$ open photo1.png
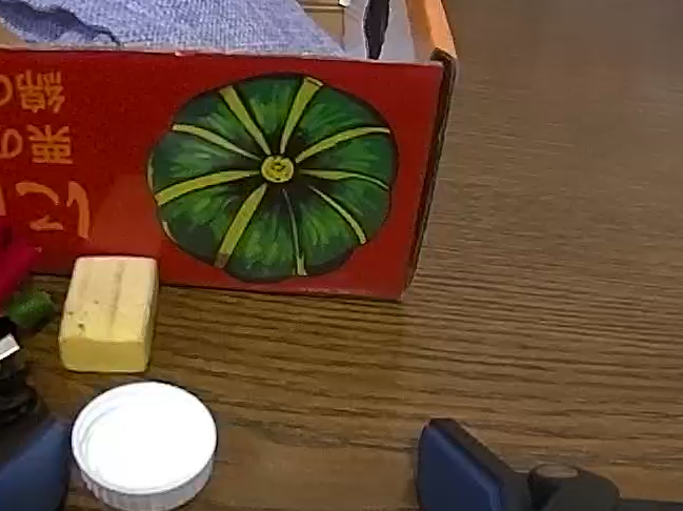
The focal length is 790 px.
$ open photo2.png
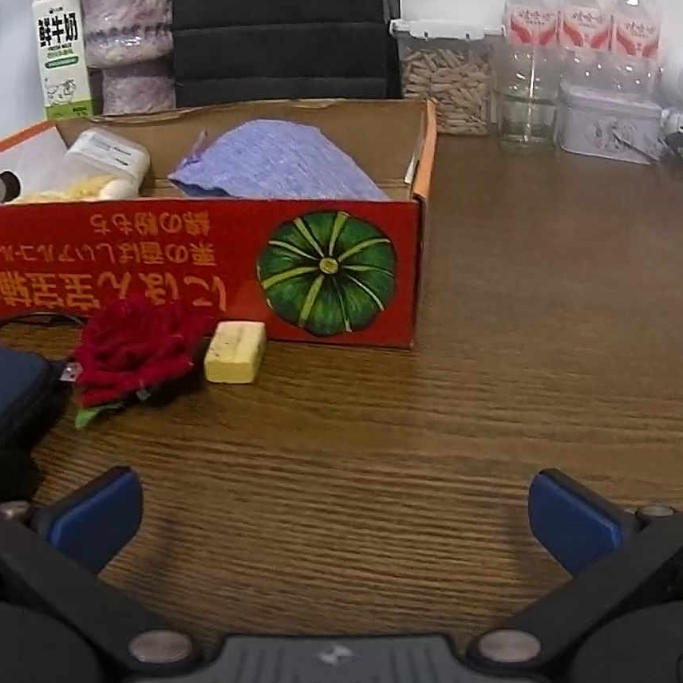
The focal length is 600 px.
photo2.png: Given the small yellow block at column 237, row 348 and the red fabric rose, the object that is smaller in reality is the small yellow block.
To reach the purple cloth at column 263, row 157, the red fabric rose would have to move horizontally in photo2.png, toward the right.
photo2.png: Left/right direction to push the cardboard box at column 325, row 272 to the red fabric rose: left.
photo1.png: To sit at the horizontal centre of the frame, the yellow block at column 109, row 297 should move right.
